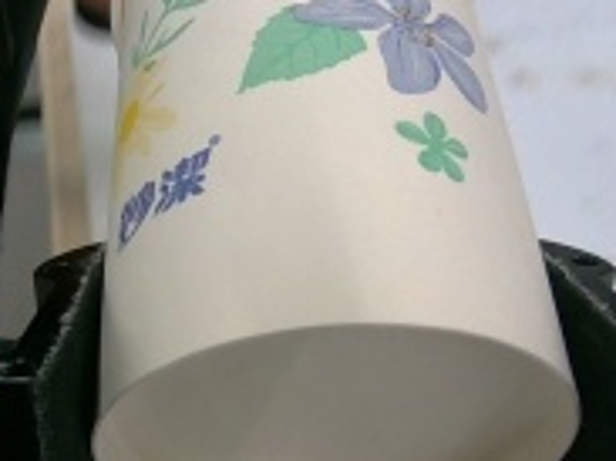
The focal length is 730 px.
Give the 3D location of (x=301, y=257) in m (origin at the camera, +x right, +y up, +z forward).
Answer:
(-0.001, -0.003, 0.068)

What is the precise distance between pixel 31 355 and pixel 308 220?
31 mm

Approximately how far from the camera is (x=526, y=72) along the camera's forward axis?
0.431 m

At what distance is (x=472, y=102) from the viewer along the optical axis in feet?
0.290

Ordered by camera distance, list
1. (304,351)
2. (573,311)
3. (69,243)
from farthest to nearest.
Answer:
(69,243) → (573,311) → (304,351)

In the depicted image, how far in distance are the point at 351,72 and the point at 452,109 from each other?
0.041 feet

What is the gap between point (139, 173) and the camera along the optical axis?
84 millimetres

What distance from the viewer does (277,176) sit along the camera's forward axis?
2.88 inches

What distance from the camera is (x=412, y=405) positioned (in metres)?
0.077

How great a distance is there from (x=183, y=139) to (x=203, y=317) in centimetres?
2.2

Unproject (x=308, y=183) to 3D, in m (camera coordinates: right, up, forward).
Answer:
(0.000, 0.005, 0.072)

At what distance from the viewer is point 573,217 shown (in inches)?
13.48

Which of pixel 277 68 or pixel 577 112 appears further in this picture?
pixel 577 112

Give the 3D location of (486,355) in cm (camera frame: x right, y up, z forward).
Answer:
(1.7, -1.2, 7.1)

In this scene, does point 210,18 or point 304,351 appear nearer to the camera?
point 304,351

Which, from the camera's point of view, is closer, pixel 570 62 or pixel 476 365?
pixel 476 365

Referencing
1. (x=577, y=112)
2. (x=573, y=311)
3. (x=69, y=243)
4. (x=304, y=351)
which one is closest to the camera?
(x=304, y=351)

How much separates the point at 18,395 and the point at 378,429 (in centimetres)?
3.8

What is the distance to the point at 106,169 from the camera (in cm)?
35.7

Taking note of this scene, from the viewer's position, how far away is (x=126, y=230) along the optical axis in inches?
3.20

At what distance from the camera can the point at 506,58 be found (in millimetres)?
441

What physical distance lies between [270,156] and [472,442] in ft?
0.130
